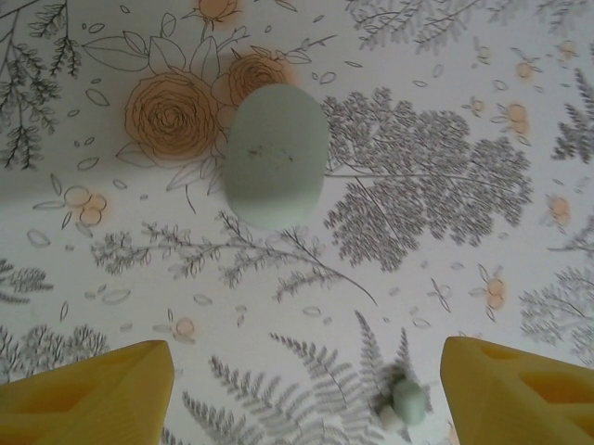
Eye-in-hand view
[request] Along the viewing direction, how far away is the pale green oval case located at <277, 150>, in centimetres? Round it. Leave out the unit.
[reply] 14
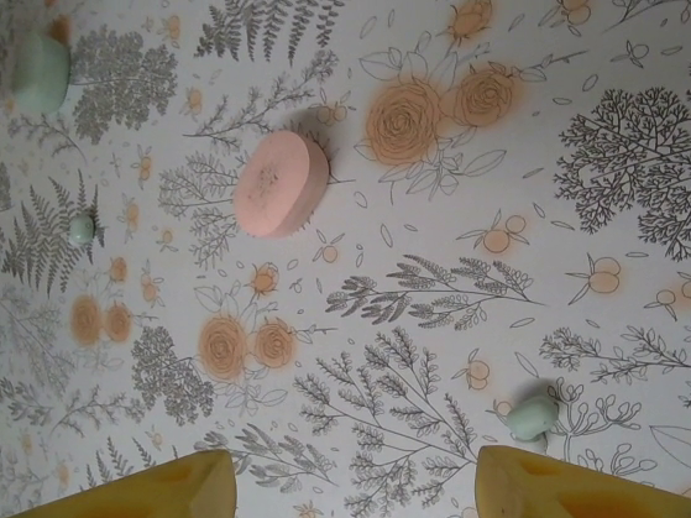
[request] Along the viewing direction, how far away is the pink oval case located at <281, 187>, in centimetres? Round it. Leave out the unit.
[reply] 25
